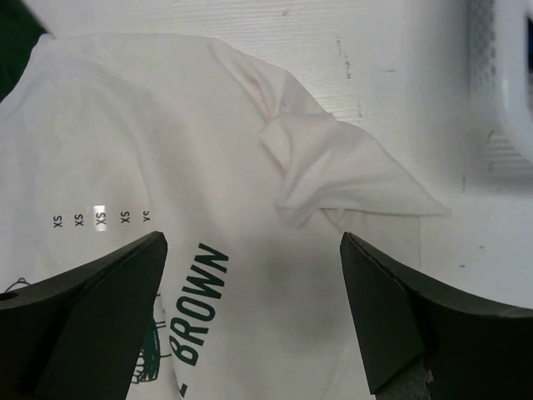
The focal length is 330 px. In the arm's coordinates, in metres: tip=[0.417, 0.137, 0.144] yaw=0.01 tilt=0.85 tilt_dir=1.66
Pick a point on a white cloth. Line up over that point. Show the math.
White cloth: at (134, 135)
Spot straight below the gripper: (273, 217)
Offset right in the picture ≈ -0.121 m
Offset up in the picture ≈ 0.070 m
Picture right, in the arm's axes = (cos(yaw), sin(yaw)) = (cos(0.01), sin(0.01)) = (1.000, 0.010)
Picture up, in the arm's axes = (-sin(yaw), cos(yaw)) = (-0.010, 1.000)
Move = offset right × picture right + offset up × picture up = -0.121 × (1.000, 0.010) + 0.070 × (-0.010, 1.000) = (-0.122, 0.069) m
New position = tip + move = (0.417, 0.137) + (-0.122, 0.069) = (0.295, 0.206) m
Length of the move = √((-0.122)² + 0.069²) = 0.140 m
Lined up already (within 0.02 m)? 0.140 ≥ 0.02, so no
